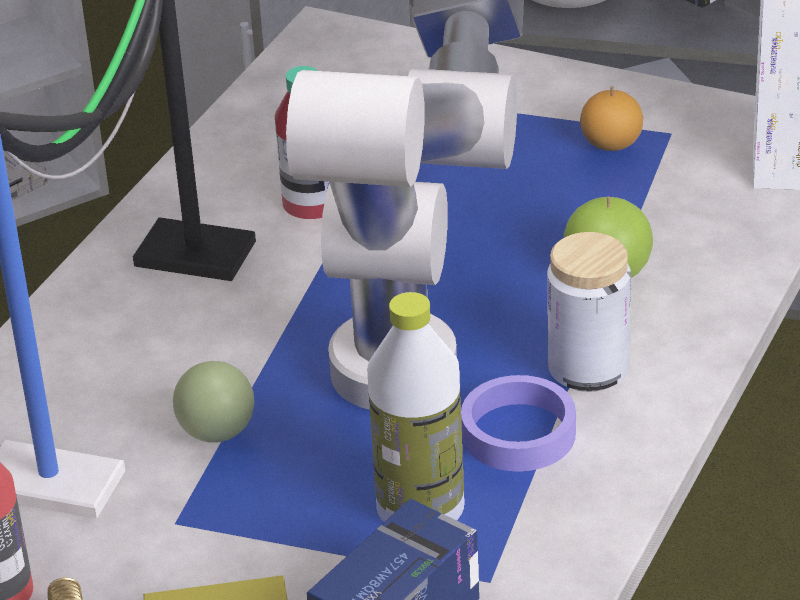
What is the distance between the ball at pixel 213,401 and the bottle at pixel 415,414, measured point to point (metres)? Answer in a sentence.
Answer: Measured point to point, the ball at pixel 213,401 and the bottle at pixel 415,414 are 0.21 metres apart.
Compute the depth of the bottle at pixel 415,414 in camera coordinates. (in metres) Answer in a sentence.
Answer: The picture puts the bottle at pixel 415,414 at a depth of 1.80 metres.
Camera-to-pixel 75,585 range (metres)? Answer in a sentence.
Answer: The camera is separated from pixel 75,585 by 1.79 metres.
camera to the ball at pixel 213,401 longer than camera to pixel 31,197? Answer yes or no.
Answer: No
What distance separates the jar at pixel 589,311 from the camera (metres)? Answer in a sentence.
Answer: The camera depth at the jar at pixel 589,311 is 1.94 metres.
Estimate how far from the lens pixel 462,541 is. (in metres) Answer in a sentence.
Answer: Looking through the camera, pixel 462,541 is about 1.76 metres away.
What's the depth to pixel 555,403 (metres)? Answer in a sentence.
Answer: Along the camera's viewing axis, pixel 555,403 is 1.97 metres out.
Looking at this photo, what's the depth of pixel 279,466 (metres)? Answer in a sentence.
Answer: The z-distance from the camera to pixel 279,466 is 1.94 metres.
